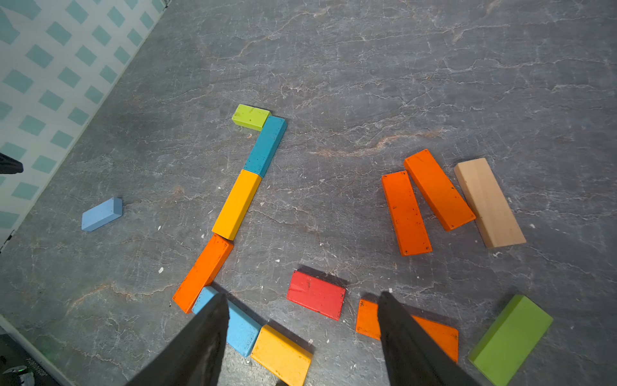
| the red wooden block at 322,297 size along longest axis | 6.0 cm |
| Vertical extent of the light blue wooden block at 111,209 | 1.5 cm |
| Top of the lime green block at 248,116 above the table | 1.6 cm |
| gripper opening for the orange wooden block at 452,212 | 3.4 cm |
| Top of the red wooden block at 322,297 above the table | 1.5 cm |
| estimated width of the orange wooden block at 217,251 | 3.2 cm |
